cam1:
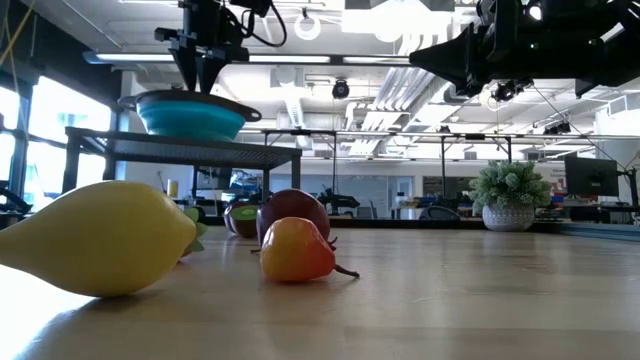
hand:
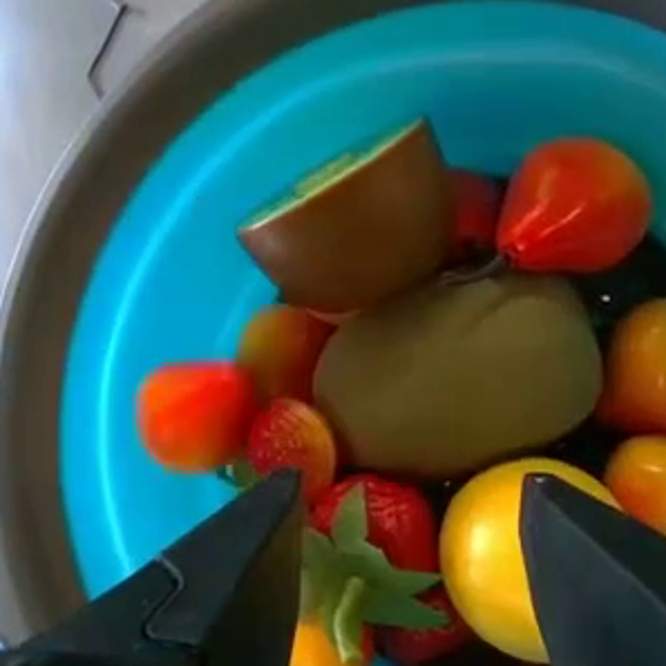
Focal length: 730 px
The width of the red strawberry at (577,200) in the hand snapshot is 3.1cm.
